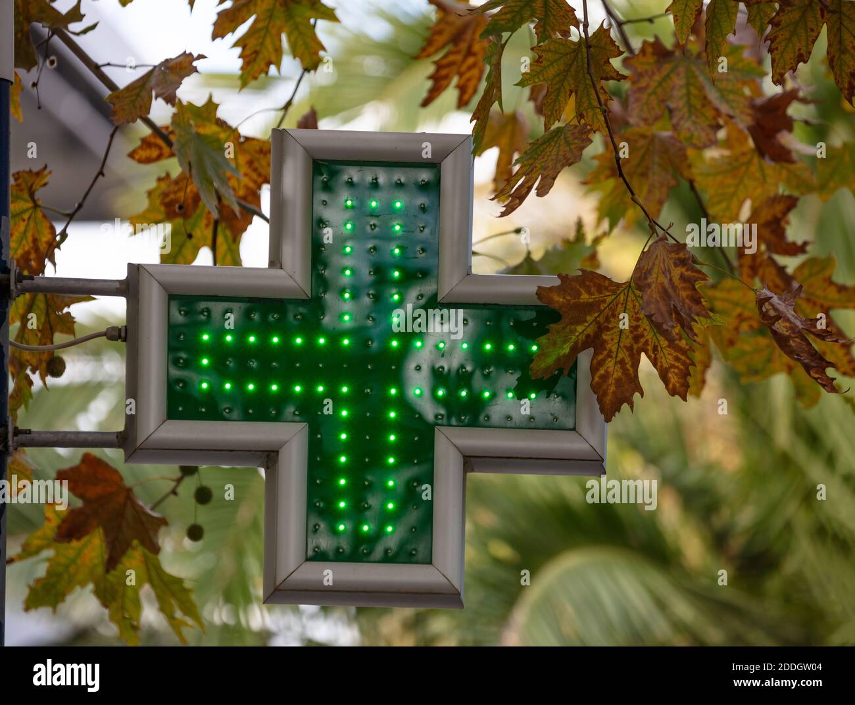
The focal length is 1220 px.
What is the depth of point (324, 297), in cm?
157.6
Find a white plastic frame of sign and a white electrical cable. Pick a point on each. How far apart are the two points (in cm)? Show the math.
White plastic frame of sign: at (295, 437), depth ~ 155.5 cm
White electrical cable: at (69, 342), depth ~ 154.9 cm
Gap in the image plane ~ 31.1 cm
Depth gap = 155.5 - 154.9 = 0.6 cm
Distance = sqrt(gap in the image plane**2 + depth gap**2) = sqrt(31.1**2 + 0.6**2) = 31.1 cm
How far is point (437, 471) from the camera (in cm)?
156.5
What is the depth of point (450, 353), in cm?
157.0
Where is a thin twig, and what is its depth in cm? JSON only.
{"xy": [144, 120], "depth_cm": 190.8}
